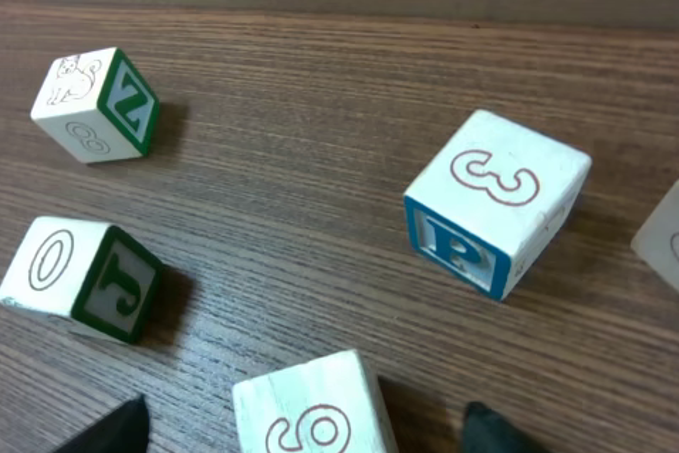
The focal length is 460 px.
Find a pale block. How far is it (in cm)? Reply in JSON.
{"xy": [490, 196], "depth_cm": 10.4}
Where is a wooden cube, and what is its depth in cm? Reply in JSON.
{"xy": [80, 279], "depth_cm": 12.7}
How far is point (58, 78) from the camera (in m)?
0.17
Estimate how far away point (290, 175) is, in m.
0.16
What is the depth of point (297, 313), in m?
0.14
